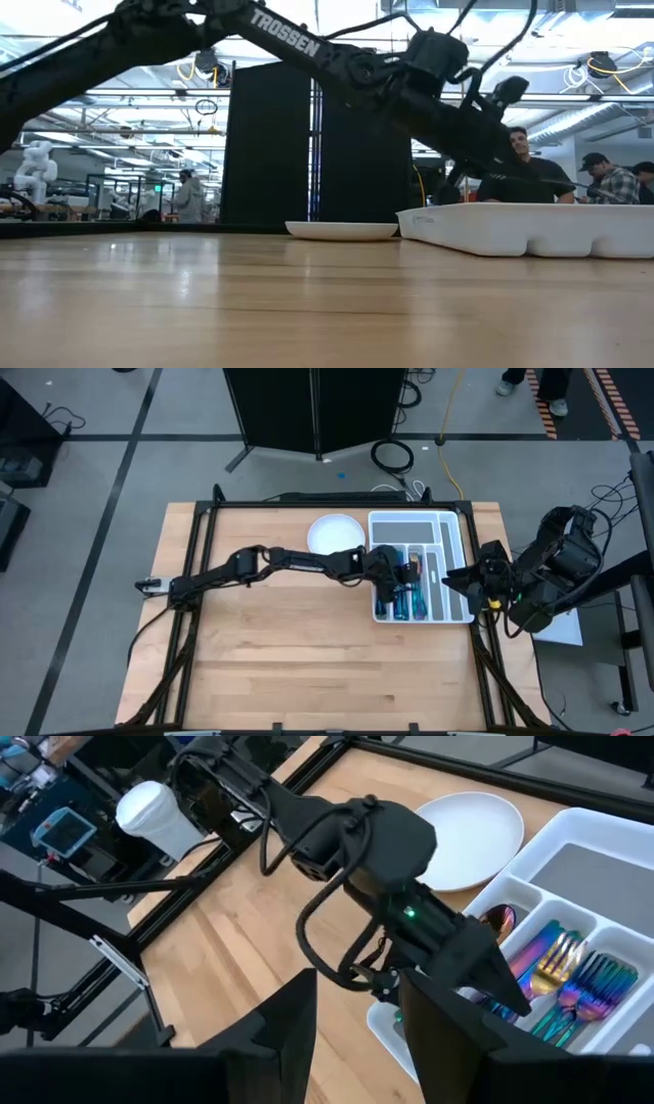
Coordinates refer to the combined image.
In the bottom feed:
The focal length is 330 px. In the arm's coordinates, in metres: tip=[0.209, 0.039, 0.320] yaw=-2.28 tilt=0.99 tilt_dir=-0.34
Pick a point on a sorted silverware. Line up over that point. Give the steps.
Sorted silverware: pixel (572, 982)
Spot straight below the gripper: (483, 1074)
Gap right in the image ≈ 0.109 m
Gap up in the image ≈ 0.084 m
Image right, in the arm's axes = (cos(yaw), sin(yaw)) = (cos(-2.28), sin(-2.28)) = (-0.651, -0.759)
Image up, in the arm's axes = (-sin(yaw), cos(yaw)) = (0.759, -0.651)
Move = gap right × image right + gap up × image up = 0.109 × (-0.651, -0.759) + 0.084 × (0.759, -0.651) = (-0.007, -0.137) m
New position = tip + move = (0.209, 0.039) + (-0.007, -0.137) = (0.202, -0.098) m
Distance to move = √((-0.007)² + (-0.137)²) = 0.137 m
Lined up before the move (within 0.02 m)? 0.137 ≥ 0.02, so no
